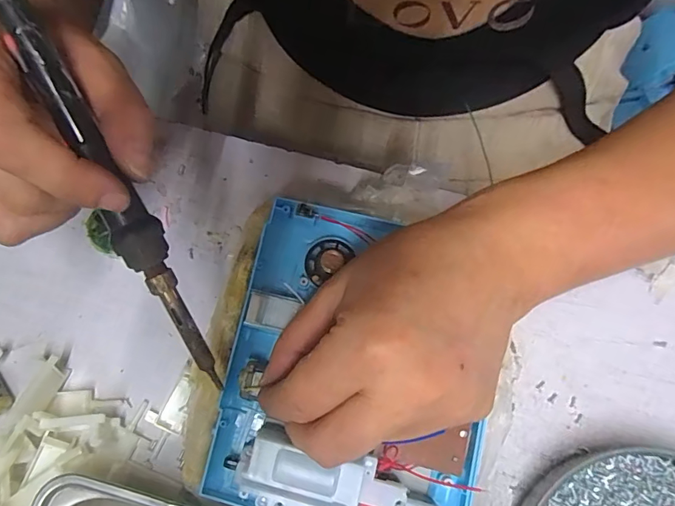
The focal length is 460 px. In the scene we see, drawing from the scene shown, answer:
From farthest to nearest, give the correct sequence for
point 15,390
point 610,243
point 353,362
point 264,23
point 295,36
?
point 295,36
point 264,23
point 15,390
point 610,243
point 353,362

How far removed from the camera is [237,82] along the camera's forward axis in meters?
0.414

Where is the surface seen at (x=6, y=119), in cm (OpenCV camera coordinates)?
(-10.9, -4.4, 14.2)

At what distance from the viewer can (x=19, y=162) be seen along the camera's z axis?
146 millimetres

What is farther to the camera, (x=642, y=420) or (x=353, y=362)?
(x=642, y=420)

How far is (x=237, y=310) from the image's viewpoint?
0.786 feet

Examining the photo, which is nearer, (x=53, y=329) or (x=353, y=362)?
(x=353, y=362)

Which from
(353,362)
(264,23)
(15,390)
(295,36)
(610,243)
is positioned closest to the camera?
(353,362)

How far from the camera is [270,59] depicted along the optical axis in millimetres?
384

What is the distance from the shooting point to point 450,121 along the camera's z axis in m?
0.371

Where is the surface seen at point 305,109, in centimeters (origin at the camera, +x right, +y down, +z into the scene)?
(-3.0, -11.5, 38.9)

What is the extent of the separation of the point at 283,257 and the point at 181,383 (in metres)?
0.100

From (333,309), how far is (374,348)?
0.044m

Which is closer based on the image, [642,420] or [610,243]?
[610,243]

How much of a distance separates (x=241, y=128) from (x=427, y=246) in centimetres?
26.5

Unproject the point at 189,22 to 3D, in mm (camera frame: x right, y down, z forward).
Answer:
(-213, -318, 657)

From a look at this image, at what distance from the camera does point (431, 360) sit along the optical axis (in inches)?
6.55

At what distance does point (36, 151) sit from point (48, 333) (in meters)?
0.165

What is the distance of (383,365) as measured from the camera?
0.161 metres

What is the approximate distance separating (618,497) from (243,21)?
1.341 ft

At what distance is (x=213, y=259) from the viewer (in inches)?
11.34

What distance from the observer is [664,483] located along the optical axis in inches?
10.43

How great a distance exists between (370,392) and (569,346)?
18.1 centimetres
